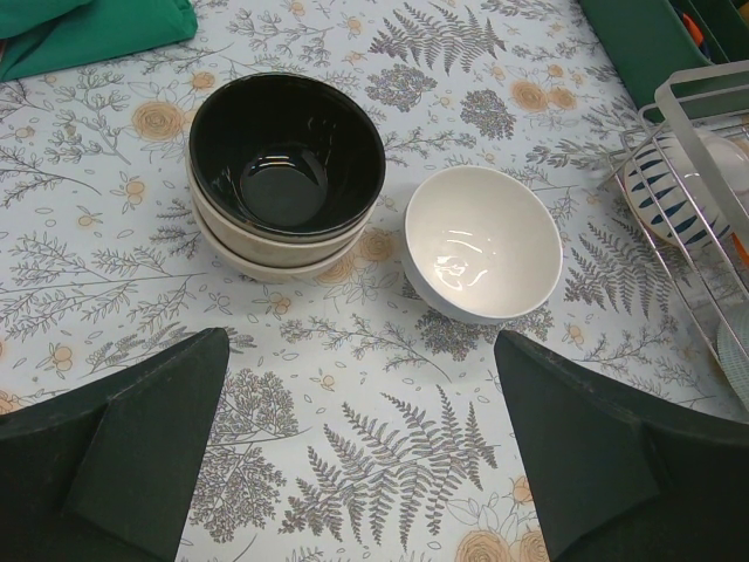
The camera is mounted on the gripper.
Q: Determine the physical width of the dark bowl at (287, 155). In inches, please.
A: around 4.4 inches
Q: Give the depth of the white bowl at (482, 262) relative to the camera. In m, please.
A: around 0.357 meters
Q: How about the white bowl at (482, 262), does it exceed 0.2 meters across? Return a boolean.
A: false
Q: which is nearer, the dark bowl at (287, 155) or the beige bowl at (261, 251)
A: the beige bowl
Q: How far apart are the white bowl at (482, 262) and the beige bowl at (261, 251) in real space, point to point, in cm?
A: around 17.9 centimeters
